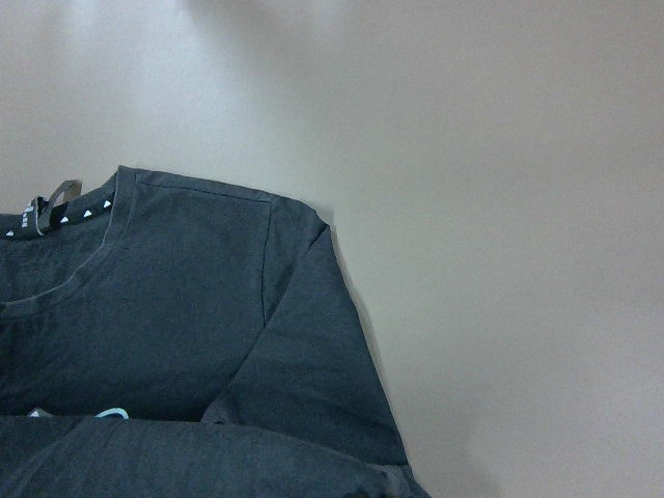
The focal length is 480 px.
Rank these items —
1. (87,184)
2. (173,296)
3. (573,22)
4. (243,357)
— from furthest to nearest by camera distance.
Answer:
(87,184)
(573,22)
(173,296)
(243,357)

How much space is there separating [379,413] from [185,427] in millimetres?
126

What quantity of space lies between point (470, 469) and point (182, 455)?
0.181m

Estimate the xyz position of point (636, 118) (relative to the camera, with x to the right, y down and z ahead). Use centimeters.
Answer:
(23.2, -9.8, 36.5)

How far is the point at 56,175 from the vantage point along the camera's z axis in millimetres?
442

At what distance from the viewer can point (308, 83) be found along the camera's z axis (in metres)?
0.429

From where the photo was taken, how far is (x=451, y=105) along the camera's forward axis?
398 mm

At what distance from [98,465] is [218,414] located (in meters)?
0.079

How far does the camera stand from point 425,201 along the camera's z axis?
37.3 cm

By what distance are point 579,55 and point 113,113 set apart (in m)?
0.415

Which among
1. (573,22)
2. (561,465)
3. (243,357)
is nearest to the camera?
(561,465)

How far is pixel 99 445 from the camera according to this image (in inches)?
11.82

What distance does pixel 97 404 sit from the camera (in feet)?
1.176

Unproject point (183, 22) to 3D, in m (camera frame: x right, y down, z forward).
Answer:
(-0.148, -0.222, 0.473)

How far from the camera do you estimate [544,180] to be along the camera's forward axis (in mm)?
362

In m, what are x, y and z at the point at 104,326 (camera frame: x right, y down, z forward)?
(-0.179, 0.061, 0.374)

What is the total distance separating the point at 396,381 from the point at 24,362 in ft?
0.943

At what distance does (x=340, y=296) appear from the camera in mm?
356

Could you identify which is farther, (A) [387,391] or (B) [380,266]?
(B) [380,266]

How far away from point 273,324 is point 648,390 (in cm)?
25.4

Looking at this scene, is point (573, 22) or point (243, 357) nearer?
point (243, 357)

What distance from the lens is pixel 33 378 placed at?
0.368m

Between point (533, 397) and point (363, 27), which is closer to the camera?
point (533, 397)
